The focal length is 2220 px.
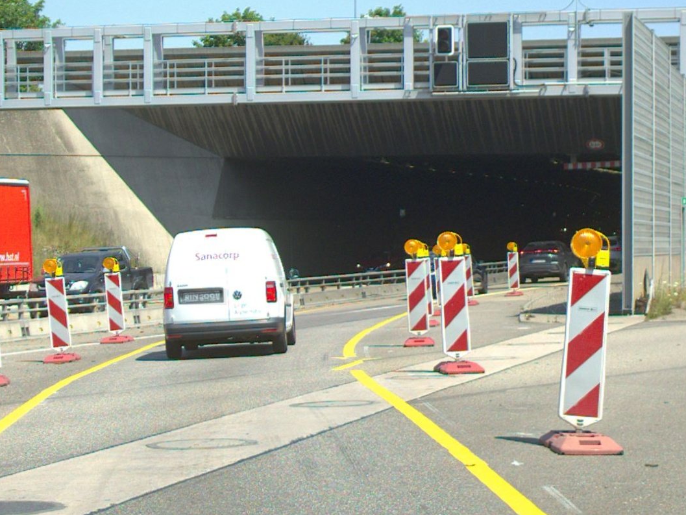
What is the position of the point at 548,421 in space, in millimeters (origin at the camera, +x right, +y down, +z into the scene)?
(1634, 1292, 17809)

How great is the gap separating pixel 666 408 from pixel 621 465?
4.76 meters

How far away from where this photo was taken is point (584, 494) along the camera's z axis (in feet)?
42.6

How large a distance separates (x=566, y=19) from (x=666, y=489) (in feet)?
203

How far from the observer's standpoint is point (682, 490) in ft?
43.3

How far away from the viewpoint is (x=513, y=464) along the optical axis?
14.6 m

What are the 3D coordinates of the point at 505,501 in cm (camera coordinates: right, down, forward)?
(91, 136, 1259)

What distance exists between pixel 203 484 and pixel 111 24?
210 ft

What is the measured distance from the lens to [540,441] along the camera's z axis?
1596 cm

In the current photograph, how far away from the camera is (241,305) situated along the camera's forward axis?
30702mm

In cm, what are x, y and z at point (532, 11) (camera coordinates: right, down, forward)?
(618, -799, 7312)

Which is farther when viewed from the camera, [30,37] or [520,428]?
[30,37]

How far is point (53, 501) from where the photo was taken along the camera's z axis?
40.7 feet

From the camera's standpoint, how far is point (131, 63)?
254 feet

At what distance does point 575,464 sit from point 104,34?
211 feet

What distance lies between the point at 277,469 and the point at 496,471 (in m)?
1.39

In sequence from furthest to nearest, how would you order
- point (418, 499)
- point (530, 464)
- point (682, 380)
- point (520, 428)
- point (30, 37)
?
point (30, 37) → point (682, 380) → point (520, 428) → point (530, 464) → point (418, 499)

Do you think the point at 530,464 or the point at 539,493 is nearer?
the point at 539,493

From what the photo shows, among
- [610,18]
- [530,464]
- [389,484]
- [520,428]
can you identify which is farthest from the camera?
[610,18]

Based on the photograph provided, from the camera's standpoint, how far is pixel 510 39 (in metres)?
73.3

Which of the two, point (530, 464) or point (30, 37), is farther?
point (30, 37)

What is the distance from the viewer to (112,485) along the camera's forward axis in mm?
13171

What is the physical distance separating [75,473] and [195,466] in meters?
0.76
